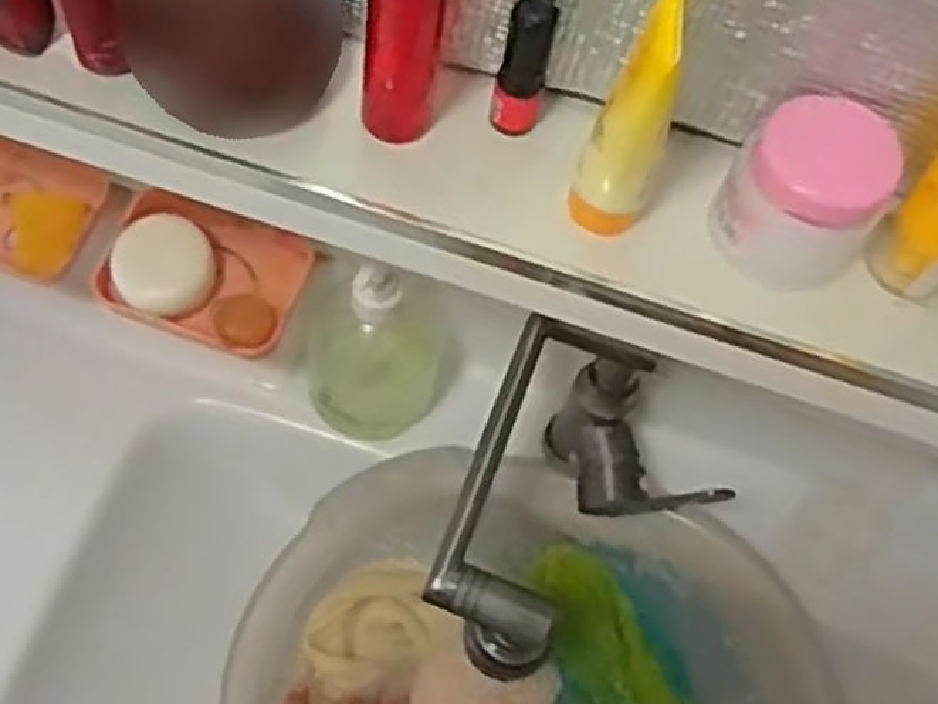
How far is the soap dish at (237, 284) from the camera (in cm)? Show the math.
Endpoints: (112, 241), (297, 306)
Actual size ≈ 12.2 cm
Size in the image = √((297 − 112)² + (306 − 241)²) = 196 px
Focal length ≈ 1070 px
Depth = focal length × actual size / size in the image = 1070 × 12.2 / 196 = 66.6 cm
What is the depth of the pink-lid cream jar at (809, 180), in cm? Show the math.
Endpoints: (867, 105), (750, 278)
Actual size ≈ 8.6 cm
Size in the image = √((867 − 750)² + (278 − 105)²) = 209 px
Depth = focal length × actual size / size in the image = 1070 × 8.6 / 209 = 44.0 cm
